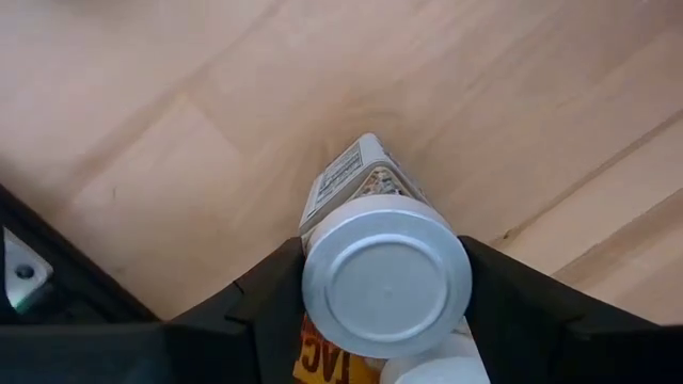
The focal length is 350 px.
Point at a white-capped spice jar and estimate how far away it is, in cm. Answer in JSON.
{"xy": [387, 286], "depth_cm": 9.0}
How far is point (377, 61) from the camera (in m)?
0.19
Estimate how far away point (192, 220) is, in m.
0.21
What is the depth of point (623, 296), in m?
0.24
